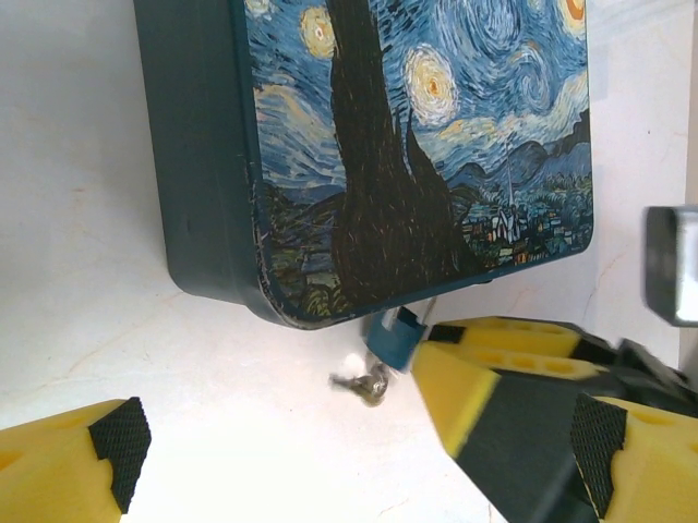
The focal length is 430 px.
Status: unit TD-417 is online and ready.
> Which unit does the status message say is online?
The status message says unit TD-417 is online.
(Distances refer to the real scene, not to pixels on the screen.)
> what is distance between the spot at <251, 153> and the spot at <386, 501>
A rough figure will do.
Best guess: 202mm.
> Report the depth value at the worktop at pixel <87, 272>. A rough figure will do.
Its depth is about 134mm.
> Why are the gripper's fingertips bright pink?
They aren't pink; the gripper's fingers are yellow and black.
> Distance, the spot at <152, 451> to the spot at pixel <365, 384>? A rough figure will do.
Roughly 98mm in a straight line.
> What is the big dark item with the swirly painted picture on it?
It is a box with rounded corners, decorated with a Starry Night style painting.
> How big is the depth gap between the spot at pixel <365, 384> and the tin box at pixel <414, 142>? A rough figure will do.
The spot at pixel <365, 384> is 92mm farther back.
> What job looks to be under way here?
Handling a small latch or lock on a box
